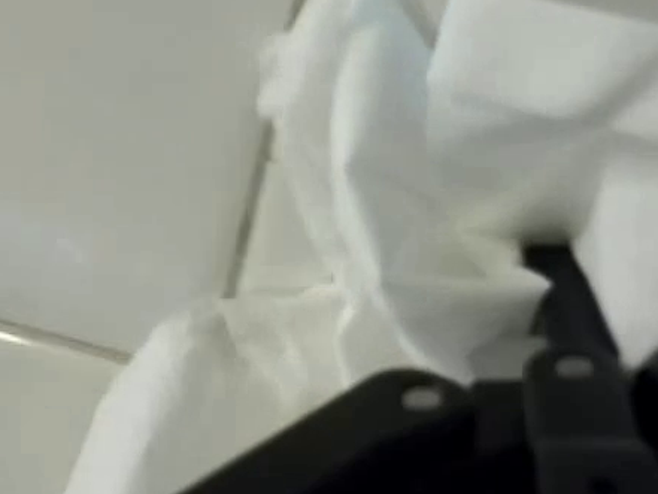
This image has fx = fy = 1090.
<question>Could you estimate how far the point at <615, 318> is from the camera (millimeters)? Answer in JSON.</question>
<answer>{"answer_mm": 141}</answer>
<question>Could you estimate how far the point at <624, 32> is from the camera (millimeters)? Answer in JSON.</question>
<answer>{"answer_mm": 147}</answer>
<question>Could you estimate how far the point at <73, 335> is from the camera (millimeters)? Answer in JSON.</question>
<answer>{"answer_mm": 188}</answer>
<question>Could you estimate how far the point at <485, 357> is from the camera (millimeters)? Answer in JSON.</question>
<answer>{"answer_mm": 158}</answer>
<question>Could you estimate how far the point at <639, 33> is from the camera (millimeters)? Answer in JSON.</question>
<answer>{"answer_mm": 147}</answer>
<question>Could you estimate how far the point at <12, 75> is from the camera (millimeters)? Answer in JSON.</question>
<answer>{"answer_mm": 171}</answer>
